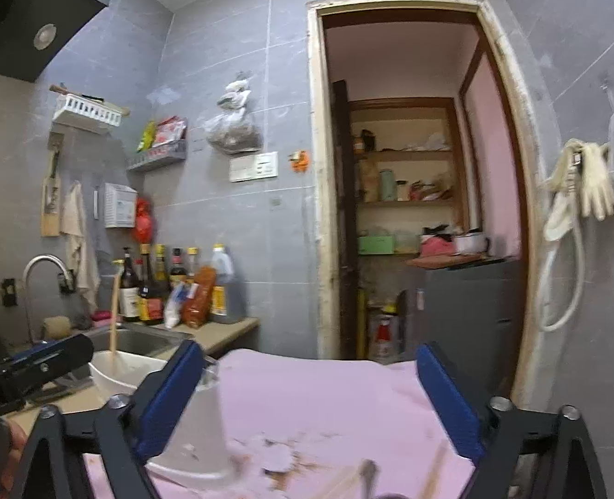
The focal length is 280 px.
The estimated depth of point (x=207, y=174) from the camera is 96 cm.
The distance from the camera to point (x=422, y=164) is 202 cm.
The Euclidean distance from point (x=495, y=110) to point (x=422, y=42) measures 77 cm.
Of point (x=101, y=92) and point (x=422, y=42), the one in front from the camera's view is point (x=101, y=92).
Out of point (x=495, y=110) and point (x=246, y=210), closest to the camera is point (x=246, y=210).
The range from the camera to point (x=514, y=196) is 112 cm.
